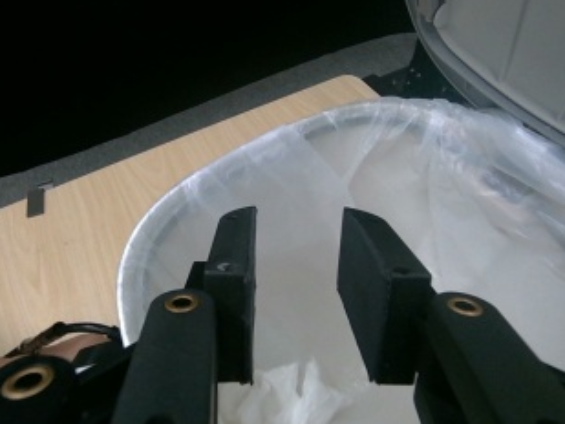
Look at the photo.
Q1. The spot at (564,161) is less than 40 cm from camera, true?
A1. Yes.

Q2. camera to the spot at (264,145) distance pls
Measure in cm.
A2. Close to 21.8 cm.

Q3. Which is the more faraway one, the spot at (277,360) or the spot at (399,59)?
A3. It's the spot at (399,59).

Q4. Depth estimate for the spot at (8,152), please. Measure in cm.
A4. It's roughly 111.4 cm from the lens.

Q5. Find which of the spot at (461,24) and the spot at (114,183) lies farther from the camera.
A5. I'd go with the spot at (114,183).

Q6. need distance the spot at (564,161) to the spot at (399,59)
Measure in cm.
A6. They're about 174.8 cm apart.

